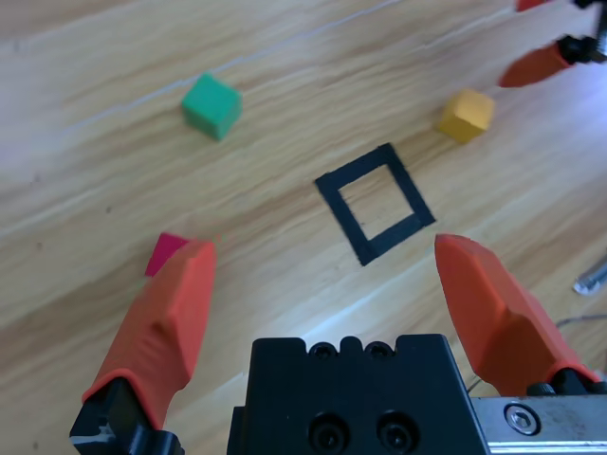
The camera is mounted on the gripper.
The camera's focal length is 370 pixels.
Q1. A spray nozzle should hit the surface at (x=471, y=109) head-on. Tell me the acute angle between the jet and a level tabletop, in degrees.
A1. 89

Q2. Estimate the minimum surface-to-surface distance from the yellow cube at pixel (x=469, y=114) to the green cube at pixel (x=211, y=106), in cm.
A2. 21.8

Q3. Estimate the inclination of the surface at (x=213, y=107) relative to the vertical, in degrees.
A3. 89

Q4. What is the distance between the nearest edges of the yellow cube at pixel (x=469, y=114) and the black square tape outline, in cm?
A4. 5.8

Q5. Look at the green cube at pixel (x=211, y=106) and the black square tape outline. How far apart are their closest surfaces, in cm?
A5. 9.9

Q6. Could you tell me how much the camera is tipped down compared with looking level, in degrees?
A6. 75

